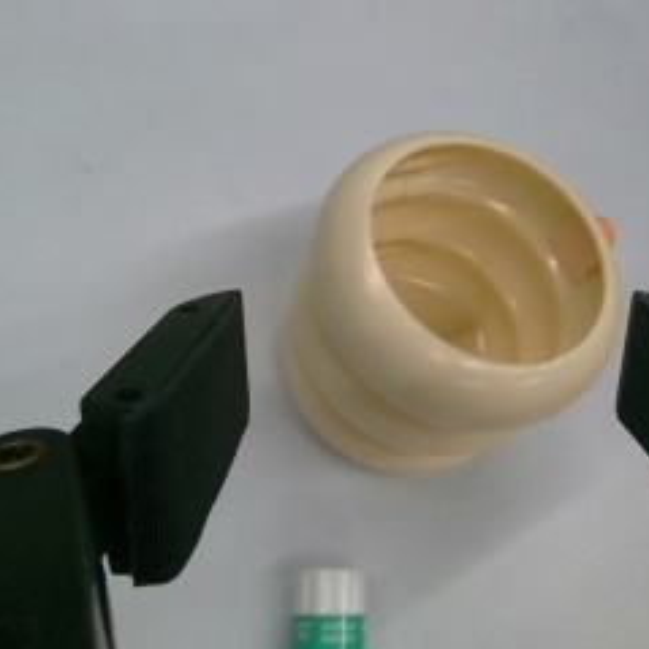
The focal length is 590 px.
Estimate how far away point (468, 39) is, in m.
0.37
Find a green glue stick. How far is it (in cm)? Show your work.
Location: (329, 587)
Edges: (294, 609), (365, 609)
Span in pixels = 365 − 294 = 71 px
Real span ≈ 2.3 cm
Distance = focal length × real span ÷ span in pixels = 590 × 2.3 ÷ 71 = 19.1 cm
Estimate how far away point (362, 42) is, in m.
0.34
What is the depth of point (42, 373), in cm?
21.7
